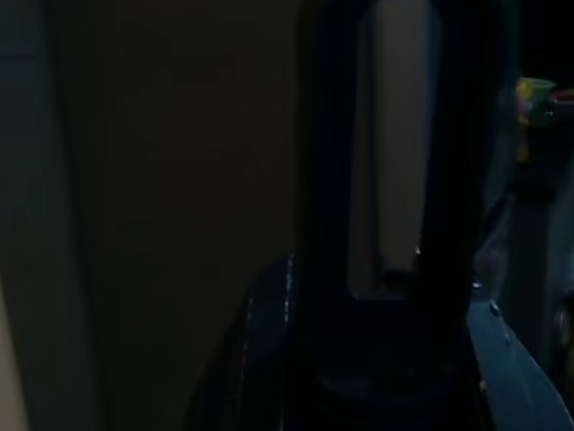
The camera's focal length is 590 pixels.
From where the picture was taken, pixel (472, 326) is about 3.0 inches away.
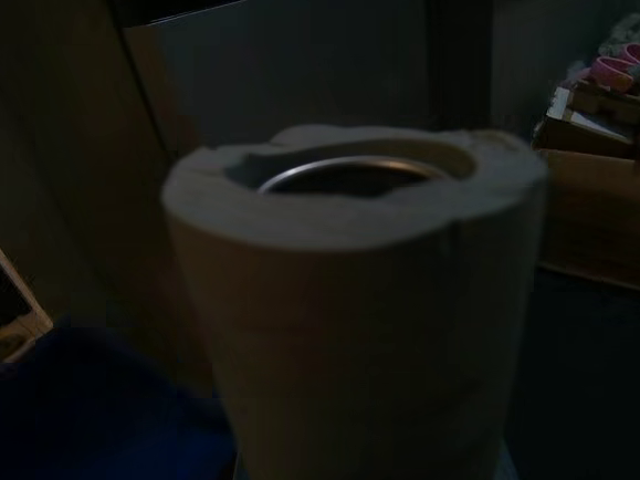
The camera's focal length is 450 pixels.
From where the picture was taken, pixel (472, 312) is about 2.6 inches away.
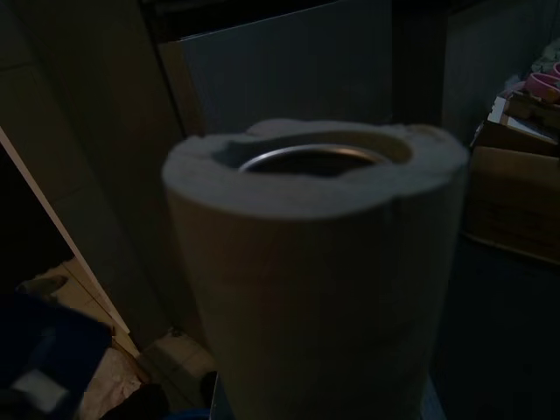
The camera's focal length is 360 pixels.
From where the picture was taken, pixel (423, 101) is about 34.7 inches away.
